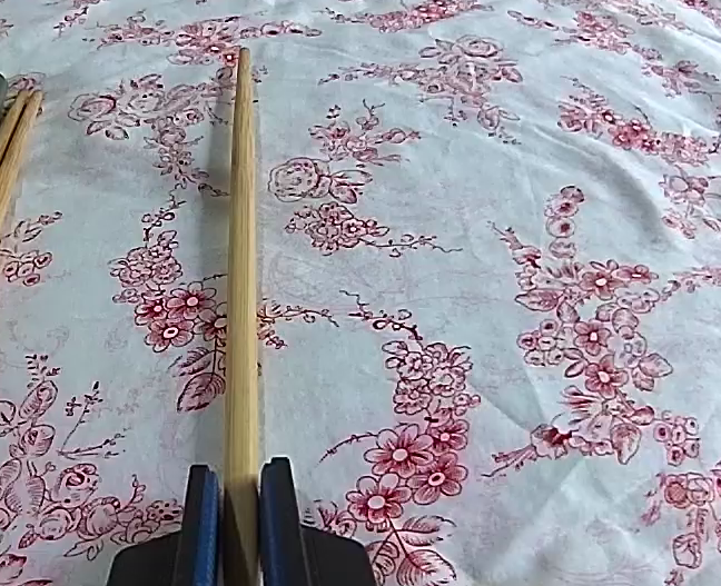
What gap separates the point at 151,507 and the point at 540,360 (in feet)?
0.30

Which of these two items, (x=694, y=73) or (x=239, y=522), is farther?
(x=694, y=73)

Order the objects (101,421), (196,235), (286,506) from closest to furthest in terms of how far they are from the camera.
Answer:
(286,506), (101,421), (196,235)

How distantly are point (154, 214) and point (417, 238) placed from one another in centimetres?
7.2

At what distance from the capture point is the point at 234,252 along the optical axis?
16.8 centimetres

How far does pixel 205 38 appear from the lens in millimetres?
250

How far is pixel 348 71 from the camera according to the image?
0.24 m

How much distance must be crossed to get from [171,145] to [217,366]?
86mm

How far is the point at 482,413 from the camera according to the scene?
0.14m

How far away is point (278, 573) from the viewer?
8.7 centimetres

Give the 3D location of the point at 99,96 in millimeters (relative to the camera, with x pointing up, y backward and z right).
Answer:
(70, -220, -89)

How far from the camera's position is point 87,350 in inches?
5.81

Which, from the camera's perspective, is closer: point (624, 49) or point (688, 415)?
point (688, 415)

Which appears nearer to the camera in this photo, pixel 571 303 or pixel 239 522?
pixel 239 522

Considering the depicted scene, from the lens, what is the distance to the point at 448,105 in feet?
0.74

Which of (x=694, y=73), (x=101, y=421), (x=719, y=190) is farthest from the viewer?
(x=694, y=73)

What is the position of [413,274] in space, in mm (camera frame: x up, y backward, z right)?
(5, -171, 13)

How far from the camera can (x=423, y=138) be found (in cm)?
21.2

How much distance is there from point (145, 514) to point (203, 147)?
118 millimetres

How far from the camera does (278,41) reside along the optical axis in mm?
249

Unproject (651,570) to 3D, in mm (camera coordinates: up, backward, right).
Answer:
(-54, -121, 60)

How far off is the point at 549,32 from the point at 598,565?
225 mm

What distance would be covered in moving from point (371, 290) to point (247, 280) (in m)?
0.03
